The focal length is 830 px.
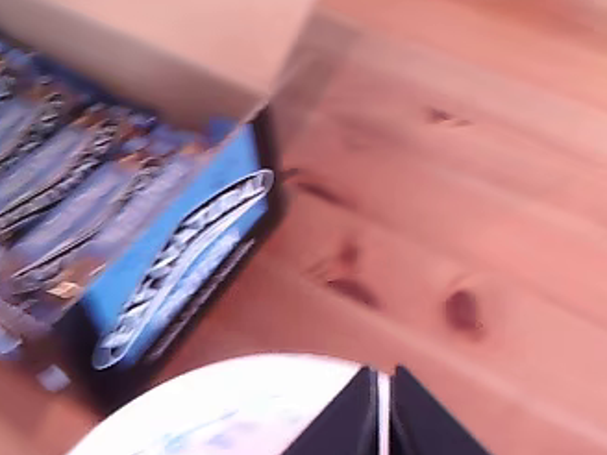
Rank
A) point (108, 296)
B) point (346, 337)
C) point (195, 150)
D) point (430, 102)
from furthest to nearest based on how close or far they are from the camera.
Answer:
point (430, 102)
point (195, 150)
point (346, 337)
point (108, 296)

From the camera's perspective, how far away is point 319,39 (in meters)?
0.556

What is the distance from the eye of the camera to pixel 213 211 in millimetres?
390

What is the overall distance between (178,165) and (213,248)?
2.24 inches

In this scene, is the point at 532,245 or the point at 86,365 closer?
the point at 86,365

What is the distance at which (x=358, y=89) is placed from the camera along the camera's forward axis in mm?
521

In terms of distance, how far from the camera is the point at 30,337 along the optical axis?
1.135 ft

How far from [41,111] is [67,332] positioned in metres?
0.183

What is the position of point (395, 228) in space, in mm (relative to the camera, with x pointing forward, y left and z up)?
(448, -49, -1)

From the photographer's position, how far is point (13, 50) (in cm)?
49.9

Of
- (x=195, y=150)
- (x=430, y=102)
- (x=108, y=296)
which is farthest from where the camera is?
(x=430, y=102)

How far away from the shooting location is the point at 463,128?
0.491m

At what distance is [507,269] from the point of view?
42.3 cm

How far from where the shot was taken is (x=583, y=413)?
0.369 meters

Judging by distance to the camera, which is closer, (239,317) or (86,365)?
(86,365)

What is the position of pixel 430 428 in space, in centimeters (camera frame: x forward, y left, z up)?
(10.6, -1.6, -2.6)

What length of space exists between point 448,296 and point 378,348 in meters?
0.046

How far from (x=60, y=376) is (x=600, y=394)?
0.239 meters

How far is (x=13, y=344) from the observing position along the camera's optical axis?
373mm

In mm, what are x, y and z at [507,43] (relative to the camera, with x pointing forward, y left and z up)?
(534, -133, 120)

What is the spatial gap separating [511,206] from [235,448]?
0.646 feet

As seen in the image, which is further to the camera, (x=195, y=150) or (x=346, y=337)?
(x=195, y=150)

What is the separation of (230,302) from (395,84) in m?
0.184
